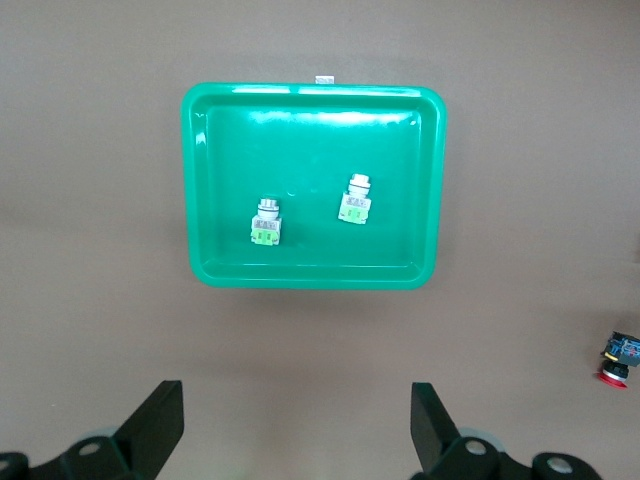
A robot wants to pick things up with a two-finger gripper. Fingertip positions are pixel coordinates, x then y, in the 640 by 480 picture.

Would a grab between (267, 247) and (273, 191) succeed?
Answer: Yes

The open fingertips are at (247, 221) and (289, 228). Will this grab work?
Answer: Yes

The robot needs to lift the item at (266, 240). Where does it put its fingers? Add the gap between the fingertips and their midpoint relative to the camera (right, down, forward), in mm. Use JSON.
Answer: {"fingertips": [[248, 217], [290, 222]], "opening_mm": 57, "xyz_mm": [-74, -33, 531]}

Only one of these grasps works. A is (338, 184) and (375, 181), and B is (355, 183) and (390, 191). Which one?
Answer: A

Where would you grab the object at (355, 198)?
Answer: [[335, 192], [376, 202]]

